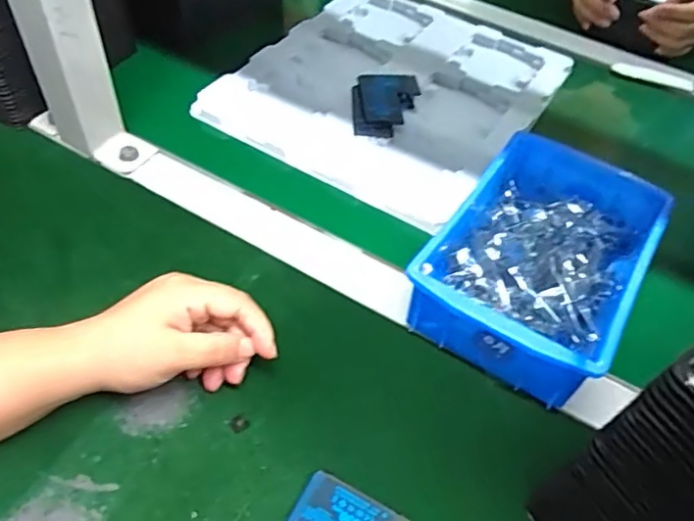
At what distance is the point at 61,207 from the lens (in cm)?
48.0

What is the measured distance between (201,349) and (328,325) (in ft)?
0.360

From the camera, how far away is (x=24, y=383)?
32.9 centimetres

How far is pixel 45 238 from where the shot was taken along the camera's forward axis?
0.458m

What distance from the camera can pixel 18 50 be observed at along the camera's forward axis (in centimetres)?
50.3

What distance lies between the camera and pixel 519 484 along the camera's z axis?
0.366 m

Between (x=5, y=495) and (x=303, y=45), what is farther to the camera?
(x=303, y=45)

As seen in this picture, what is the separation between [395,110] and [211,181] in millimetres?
189

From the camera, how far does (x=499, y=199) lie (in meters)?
0.489

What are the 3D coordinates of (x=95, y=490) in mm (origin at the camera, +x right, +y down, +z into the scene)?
(-145, 132, 345)

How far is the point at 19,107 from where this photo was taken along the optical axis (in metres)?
0.533

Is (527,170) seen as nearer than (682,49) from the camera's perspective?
Yes

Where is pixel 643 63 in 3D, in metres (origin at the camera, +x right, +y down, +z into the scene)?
(0.340, -0.227, 0.687)

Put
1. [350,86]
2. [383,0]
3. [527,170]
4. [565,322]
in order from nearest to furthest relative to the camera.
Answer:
1. [565,322]
2. [527,170]
3. [350,86]
4. [383,0]

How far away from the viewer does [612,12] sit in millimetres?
701

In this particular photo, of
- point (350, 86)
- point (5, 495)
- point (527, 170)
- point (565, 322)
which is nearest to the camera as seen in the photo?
point (5, 495)

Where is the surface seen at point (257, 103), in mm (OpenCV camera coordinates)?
(-90, -157, 598)

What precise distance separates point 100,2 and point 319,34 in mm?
225

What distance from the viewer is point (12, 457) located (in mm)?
352

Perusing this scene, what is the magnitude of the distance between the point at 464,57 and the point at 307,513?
0.523 m

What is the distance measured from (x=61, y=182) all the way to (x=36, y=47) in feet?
0.412

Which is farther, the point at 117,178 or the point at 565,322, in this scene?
the point at 117,178

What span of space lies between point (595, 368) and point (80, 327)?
0.302 meters
